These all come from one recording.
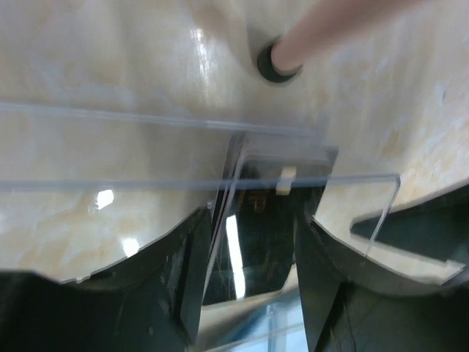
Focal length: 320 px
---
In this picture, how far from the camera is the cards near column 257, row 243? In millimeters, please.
The cards near column 257, row 243 lies at roughly 161 mm from the camera.
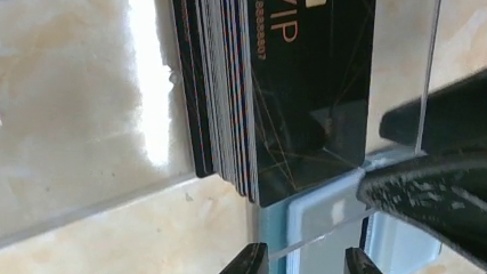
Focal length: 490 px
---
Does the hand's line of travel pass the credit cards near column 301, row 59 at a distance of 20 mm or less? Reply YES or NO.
NO.
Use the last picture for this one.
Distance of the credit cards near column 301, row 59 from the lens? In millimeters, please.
The distance from the camera to the credit cards near column 301, row 59 is 164 mm.
